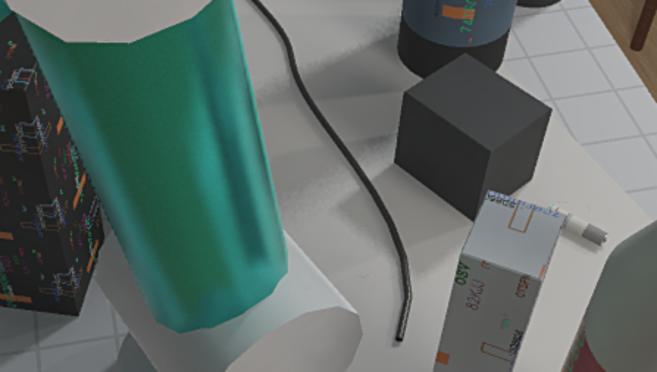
[request] Find the depth of pixel <228, 241>. Answer in inches. Return JSON.
[reply] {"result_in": 18.2}
[request] Relative to the camera, is the box seen at <469, 134> nearer than pixel <21, 111>? Return JSON.
[reply] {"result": false}
[request] Tell me how far into the scene pixel <97, 178> sits, measured from the camera. Answer in inches. Return JSON.
[reply] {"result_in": 16.9}
